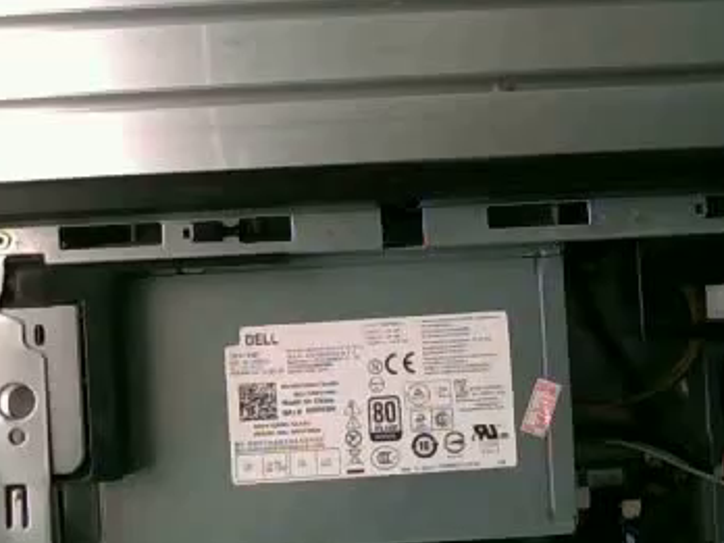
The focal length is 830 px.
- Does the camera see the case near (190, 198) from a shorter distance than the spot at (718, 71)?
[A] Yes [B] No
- A
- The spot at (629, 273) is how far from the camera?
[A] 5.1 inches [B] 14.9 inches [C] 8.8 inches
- B
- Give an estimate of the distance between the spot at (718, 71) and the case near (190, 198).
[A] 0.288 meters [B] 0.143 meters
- A
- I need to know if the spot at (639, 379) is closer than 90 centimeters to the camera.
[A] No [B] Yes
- B
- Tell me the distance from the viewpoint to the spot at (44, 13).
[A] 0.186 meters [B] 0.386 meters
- B
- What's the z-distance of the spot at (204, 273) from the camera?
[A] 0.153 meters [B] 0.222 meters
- B
